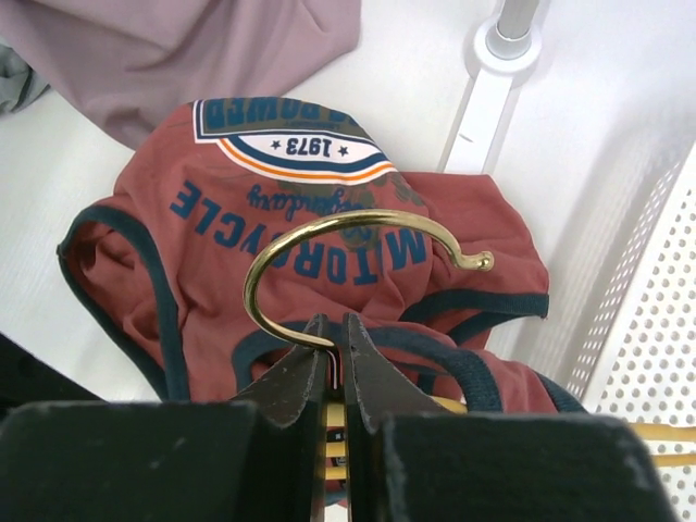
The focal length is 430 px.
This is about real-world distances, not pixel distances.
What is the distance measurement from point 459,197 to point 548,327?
0.424 ft

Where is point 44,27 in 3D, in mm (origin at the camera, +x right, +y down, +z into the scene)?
(-204, -159, 284)

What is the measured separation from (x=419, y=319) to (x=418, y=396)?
0.821 feet

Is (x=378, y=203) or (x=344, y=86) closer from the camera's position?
(x=378, y=203)

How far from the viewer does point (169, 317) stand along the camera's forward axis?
33.0cm

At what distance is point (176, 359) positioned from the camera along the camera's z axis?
0.336 metres

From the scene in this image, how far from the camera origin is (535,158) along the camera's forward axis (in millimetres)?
363

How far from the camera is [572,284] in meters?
0.347

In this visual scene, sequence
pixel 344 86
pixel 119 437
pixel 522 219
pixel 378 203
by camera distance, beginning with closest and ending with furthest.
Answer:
1. pixel 119 437
2. pixel 378 203
3. pixel 522 219
4. pixel 344 86

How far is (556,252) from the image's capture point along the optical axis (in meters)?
0.352

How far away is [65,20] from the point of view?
293 mm

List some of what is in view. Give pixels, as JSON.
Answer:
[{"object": "metal hook", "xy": [364, 216]}]

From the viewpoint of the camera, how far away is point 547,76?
372 mm

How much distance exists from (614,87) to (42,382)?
45.2 centimetres

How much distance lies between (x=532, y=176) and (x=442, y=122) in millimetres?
90

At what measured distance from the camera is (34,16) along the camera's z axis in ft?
0.913

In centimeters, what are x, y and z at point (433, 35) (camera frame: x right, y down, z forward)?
(7.8, -20.8, 38.4)

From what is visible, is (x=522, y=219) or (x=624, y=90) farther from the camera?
(x=624, y=90)
